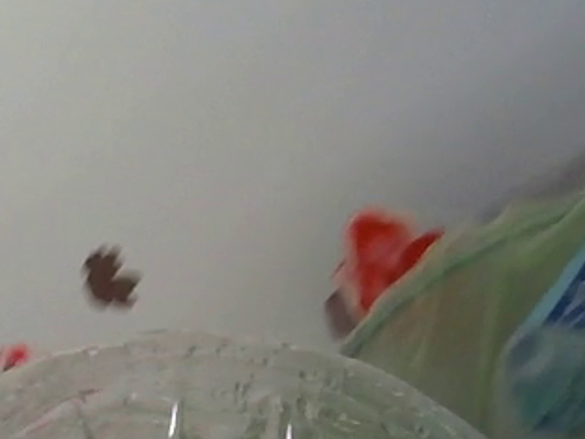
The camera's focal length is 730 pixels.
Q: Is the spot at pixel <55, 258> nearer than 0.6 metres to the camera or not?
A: Yes.
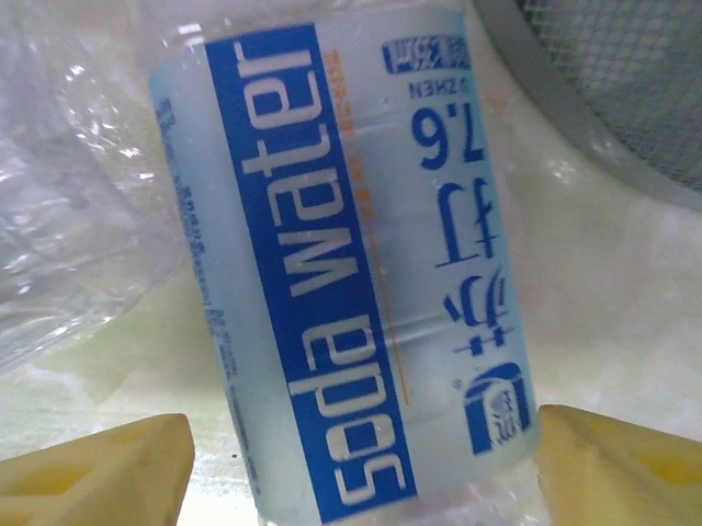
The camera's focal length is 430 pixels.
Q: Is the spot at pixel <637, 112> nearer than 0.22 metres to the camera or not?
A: Yes.
